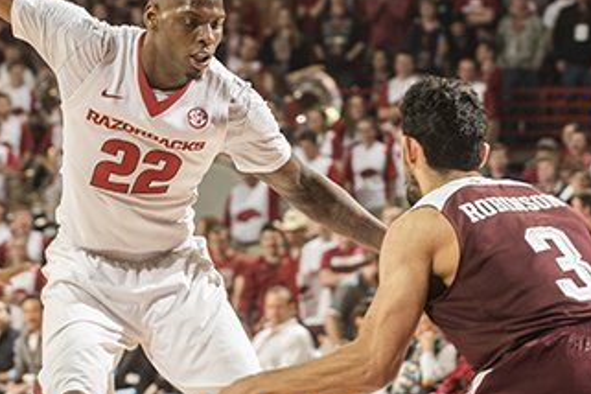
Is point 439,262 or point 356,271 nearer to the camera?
point 439,262

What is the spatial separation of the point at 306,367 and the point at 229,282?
10.1m

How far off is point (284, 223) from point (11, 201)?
3.33m

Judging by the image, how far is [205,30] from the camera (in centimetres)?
655

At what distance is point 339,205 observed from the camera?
679 cm

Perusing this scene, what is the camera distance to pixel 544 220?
16.7 ft

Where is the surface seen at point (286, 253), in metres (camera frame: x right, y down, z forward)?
(-0.07, 0.44, 14.94)

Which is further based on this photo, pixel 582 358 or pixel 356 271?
pixel 356 271

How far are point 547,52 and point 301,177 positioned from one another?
1126cm

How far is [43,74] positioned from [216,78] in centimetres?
1291

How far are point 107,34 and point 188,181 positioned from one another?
60 cm

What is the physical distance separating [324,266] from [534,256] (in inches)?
393

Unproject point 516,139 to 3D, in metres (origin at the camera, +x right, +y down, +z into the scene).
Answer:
(2.09, -0.55, 18.04)

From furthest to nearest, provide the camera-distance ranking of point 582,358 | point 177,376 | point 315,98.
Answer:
point 315,98 > point 177,376 > point 582,358

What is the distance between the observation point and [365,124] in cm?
1647

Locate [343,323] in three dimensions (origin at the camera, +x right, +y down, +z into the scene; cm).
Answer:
(35, 93, 1415)

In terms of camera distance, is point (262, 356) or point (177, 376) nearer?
point (177, 376)

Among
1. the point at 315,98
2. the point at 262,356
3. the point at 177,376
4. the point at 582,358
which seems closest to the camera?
the point at 582,358

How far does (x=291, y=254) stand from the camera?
15079 millimetres

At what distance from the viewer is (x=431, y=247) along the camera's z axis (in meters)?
4.96

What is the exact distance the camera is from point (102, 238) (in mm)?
6735

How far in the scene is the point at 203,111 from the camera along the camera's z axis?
6.68 meters

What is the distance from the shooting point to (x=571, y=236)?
508 centimetres
